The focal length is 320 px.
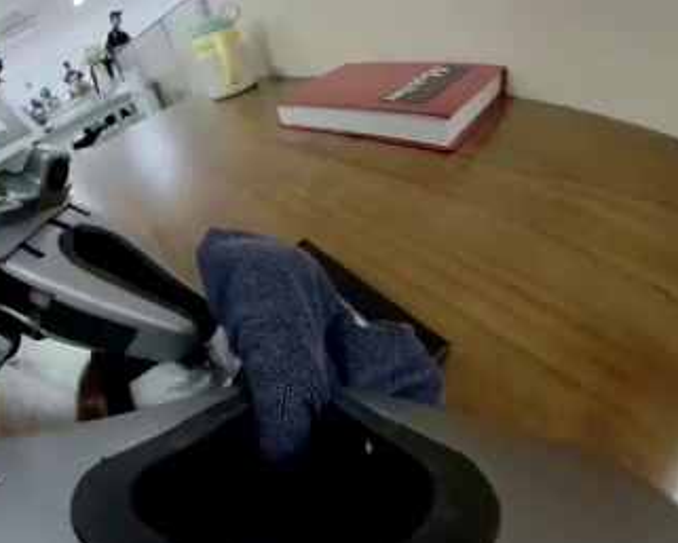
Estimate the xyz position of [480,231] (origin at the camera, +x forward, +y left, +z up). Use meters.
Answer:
(0.205, -0.094, 0.025)

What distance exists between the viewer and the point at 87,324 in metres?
0.117

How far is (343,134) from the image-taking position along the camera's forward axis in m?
0.343

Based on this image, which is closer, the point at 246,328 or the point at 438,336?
the point at 246,328

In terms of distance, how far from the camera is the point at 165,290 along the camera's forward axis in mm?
171

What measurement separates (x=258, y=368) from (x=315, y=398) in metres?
0.019

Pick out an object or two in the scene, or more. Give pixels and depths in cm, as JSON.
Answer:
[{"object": "cloth", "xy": [288, 317], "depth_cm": 10.3}]

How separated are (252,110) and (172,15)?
0.859 metres

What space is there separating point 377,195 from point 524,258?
12.0cm

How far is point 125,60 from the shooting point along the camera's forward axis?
1679 mm

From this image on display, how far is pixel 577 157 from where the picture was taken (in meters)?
0.238

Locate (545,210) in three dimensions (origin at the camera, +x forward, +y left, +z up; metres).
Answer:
(0.206, -0.146, 0.039)

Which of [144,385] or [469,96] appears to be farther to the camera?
[469,96]

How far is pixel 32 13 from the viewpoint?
7.040ft

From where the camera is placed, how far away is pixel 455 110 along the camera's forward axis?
0.253 meters

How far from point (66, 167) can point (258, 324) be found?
0.149m

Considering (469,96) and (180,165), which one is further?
(180,165)

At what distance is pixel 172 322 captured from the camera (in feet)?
0.468
